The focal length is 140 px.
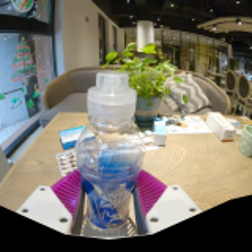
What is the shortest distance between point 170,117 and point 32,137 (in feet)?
3.920

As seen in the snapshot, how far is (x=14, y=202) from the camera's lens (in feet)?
0.608

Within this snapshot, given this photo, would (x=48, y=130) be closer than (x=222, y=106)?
Yes

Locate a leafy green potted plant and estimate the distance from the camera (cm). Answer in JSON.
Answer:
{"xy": [153, 77], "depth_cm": 42.7}

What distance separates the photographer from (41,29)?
1004mm

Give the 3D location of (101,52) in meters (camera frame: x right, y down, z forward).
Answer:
(-0.696, -2.205, 3.691)

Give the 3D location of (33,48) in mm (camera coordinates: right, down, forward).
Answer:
(-931, -793, 1003)

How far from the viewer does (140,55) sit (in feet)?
14.075

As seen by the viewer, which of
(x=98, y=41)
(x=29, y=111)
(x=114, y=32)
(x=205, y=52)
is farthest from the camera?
(x=205, y=52)

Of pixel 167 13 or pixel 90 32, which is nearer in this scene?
pixel 90 32

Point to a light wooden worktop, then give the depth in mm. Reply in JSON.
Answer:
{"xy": [200, 167], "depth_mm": 327}

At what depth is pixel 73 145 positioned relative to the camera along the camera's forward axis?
385 mm

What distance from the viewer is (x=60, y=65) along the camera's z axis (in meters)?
1.512

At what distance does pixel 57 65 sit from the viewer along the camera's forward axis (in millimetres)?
1508

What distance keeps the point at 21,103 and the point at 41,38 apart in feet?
2.621

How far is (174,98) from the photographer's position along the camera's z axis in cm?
127.5

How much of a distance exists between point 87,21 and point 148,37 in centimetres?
306.9

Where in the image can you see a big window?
(7, 73)

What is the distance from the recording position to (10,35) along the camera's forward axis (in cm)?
60.9

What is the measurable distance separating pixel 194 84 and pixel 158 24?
16.721ft
